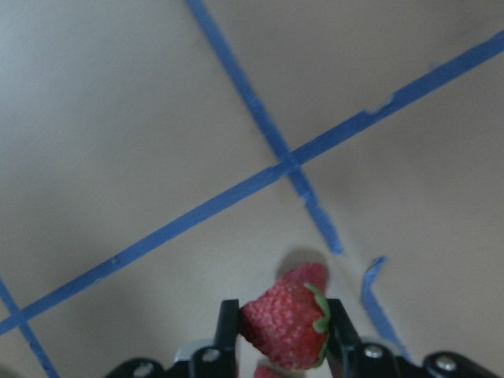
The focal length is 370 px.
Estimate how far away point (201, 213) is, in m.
0.235
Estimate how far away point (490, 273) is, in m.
0.208
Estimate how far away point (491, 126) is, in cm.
19.7
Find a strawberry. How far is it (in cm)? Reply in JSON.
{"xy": [284, 323], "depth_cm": 13.4}
